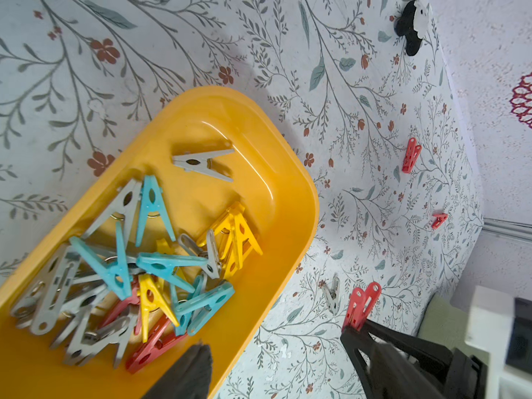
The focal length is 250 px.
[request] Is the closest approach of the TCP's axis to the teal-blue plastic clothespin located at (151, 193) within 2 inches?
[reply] no
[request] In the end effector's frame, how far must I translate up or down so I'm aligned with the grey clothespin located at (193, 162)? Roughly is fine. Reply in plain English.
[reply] In the tool frame, the vertical correction needed to align with the grey clothespin located at (193, 162) is 3 centimetres up.
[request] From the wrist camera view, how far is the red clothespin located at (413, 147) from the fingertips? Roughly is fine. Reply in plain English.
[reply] The separation between the fingertips and the red clothespin located at (413, 147) measures 44 centimetres.
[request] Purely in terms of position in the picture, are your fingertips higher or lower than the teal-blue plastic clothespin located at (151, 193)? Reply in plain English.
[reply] In the picture, the fingertips appear lower than the teal-blue plastic clothespin located at (151, 193).
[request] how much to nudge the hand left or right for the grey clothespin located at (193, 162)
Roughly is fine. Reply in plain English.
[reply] The arm's lateral step to align the jaws with the grey clothespin located at (193, 162) is 9 centimetres left.
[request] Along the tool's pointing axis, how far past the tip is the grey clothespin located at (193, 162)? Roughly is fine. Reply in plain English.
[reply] The axial distance from the jaws to the grey clothespin located at (193, 162) is 15 centimetres.
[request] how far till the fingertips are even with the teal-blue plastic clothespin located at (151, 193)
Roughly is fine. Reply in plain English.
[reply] The gripper's remaining advance to be level with the teal-blue plastic clothespin located at (151, 193) is 13 centimetres.
